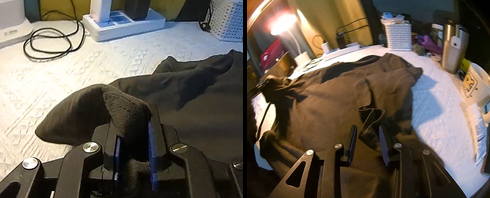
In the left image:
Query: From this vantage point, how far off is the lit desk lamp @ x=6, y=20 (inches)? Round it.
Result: 12
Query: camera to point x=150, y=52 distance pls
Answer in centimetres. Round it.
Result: 37
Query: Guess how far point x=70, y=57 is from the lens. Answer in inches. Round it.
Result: 13
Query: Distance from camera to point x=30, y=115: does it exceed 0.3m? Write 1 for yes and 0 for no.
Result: 0
